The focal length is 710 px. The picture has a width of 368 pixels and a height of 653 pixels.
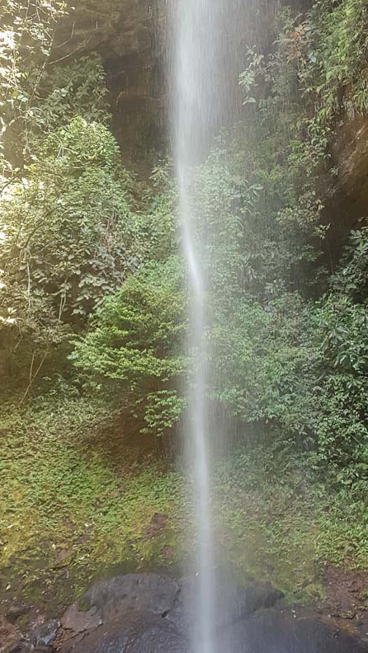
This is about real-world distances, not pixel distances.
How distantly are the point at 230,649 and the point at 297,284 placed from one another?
7703 millimetres

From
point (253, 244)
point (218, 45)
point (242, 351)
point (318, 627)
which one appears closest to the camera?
point (318, 627)

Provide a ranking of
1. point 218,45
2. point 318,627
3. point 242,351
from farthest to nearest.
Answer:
1. point 218,45
2. point 242,351
3. point 318,627

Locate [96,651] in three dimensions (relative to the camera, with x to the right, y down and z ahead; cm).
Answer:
(-107, 396, 850)

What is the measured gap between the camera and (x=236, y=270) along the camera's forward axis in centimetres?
1311

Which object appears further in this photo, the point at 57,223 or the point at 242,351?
the point at 57,223

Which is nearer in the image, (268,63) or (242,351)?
(242,351)

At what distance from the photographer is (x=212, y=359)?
11497 millimetres

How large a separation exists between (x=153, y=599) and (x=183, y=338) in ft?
14.0

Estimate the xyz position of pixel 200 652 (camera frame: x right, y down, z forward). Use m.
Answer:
(0.20, 3.96, 8.40)

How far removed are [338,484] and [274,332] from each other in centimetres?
304

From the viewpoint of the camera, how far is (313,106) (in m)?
14.8

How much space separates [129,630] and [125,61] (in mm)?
14567

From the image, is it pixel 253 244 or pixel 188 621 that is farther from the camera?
pixel 253 244

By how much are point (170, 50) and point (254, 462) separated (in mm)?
11217

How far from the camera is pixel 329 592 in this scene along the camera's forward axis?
9.35 m

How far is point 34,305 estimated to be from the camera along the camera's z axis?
46.7 ft

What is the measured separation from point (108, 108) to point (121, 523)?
1156cm

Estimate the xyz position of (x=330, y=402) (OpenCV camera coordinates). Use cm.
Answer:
(243, 127, 1164)

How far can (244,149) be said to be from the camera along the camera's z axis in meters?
15.8

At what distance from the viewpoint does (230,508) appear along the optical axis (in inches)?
437

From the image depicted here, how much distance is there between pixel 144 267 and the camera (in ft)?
42.7

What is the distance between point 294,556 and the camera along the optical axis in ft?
32.9
